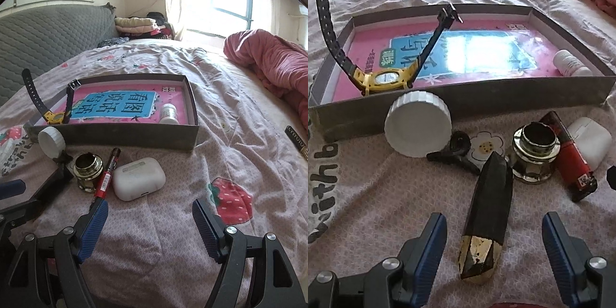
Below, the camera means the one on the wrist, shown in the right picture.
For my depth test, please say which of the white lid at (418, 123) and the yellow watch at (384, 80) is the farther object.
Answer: That would be the yellow watch.
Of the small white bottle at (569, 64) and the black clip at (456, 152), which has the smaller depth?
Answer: Looks like the black clip.
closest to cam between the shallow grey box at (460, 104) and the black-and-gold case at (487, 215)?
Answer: The black-and-gold case is closer to the camera.
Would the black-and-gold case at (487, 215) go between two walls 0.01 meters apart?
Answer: no
